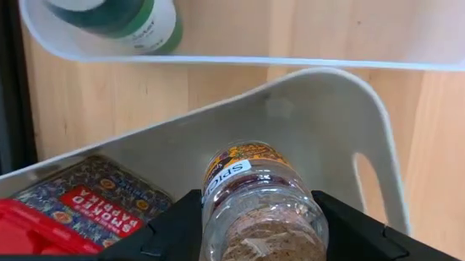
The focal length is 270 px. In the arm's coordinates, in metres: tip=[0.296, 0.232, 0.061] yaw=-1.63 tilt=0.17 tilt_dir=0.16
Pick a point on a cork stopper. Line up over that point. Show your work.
Cork stopper: at (274, 252)
Where the gripper would land: (256, 202)
Gap right in the image ≈ 0.003 m
Gap up in the image ≈ -0.001 m
Image right, in the arm's axes = (cos(yaw), sin(yaw)) = (cos(-1.63), sin(-1.63)) = (-0.059, -0.998)
Image up, in the arm's axes = (-sin(yaw), cos(yaw)) = (0.998, -0.059)
Move = gap right * image right + gap up * image up = 0.003 * (-0.059, -0.998) + (-0.001) * (0.998, -0.059) = (-0.001, -0.003) m
Goal = tip + move = (0.296, 0.232) + (-0.001, -0.003) = (0.295, 0.229) m
Distance to move = sqrt((-0.001)^2 + (-0.003)^2) = 0.003 m
Lined up before moving (within 0.02 m)? 0.003 < 0.02, so yes
